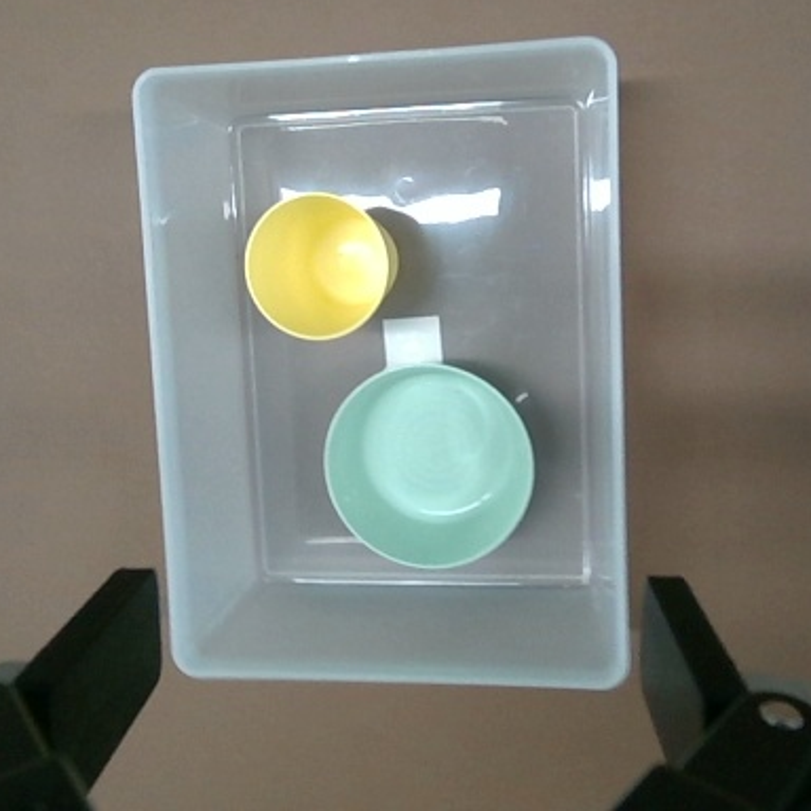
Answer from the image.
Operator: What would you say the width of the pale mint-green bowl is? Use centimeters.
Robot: 12.4 centimeters
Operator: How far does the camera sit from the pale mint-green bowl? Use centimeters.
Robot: 51.3 centimeters
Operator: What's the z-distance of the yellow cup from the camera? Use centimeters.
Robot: 50.7 centimeters
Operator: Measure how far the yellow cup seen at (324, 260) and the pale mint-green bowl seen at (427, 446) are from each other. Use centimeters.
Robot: 13.2 centimeters
